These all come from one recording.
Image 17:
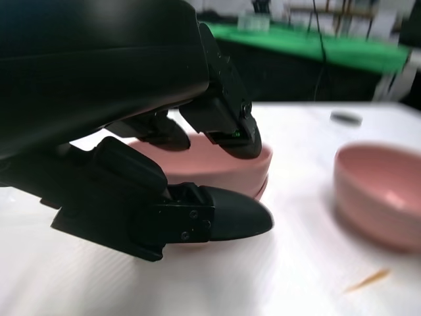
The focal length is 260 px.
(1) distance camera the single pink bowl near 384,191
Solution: Roughly 29.1 cm.
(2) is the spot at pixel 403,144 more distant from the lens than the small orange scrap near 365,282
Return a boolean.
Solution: True
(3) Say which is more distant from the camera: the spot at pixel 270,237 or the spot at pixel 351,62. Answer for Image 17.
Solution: The spot at pixel 351,62.
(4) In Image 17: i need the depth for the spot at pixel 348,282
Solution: Roughly 20.1 cm.
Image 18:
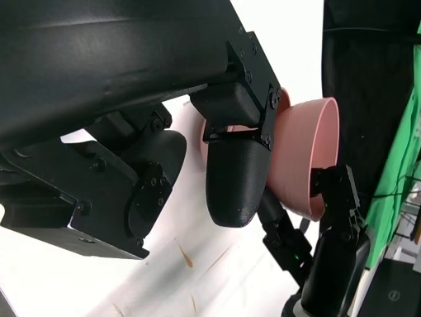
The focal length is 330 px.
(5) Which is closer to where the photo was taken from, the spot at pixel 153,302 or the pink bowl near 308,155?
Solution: The pink bowl near 308,155.
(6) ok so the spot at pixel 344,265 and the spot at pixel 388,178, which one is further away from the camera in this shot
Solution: The spot at pixel 388,178.
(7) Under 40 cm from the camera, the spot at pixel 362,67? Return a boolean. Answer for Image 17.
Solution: False
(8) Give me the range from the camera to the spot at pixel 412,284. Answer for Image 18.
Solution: Roughly 141.2 cm.
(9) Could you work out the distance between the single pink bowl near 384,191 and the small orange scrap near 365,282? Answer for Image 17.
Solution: Roughly 13.0 cm.
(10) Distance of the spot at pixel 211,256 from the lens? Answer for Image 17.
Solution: Roughly 21.4 cm.
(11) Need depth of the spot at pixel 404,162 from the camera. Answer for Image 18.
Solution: Roughly 98.7 cm.
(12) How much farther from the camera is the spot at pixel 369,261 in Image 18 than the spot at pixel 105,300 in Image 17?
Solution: 94.7 cm.
